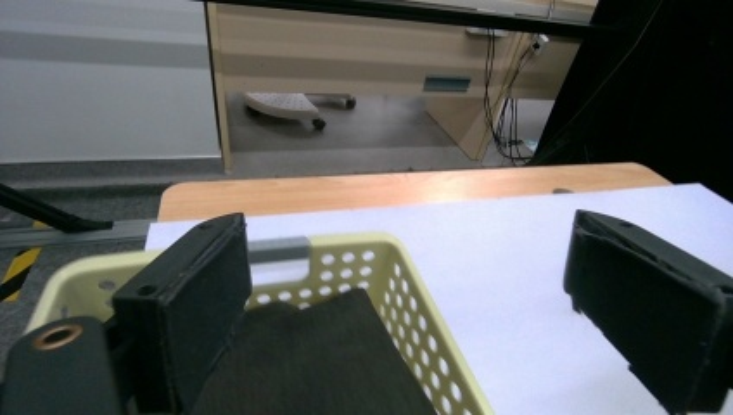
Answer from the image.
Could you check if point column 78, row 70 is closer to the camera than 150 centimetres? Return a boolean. True
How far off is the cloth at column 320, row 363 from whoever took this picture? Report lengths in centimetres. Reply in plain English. Looking through the camera, the cloth at column 320, row 363 is about 21.3 centimetres away.
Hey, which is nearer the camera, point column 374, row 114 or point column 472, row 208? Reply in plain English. When point column 374, row 114 and point column 472, row 208 are compared by distance to the camera, the closer is point column 472, row 208.
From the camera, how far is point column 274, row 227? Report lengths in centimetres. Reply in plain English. Point column 274, row 227 has a depth from the camera of 38.5 centimetres.
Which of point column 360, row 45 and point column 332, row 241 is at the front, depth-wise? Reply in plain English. Comparing point column 360, row 45 with point column 332, row 241, the nearer to the camera is point column 332, row 241.
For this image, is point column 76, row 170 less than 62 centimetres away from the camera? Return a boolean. False
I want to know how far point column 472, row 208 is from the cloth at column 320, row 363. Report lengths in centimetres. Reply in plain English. Taking depth into account, point column 472, row 208 and the cloth at column 320, row 363 are 31.0 centimetres apart.
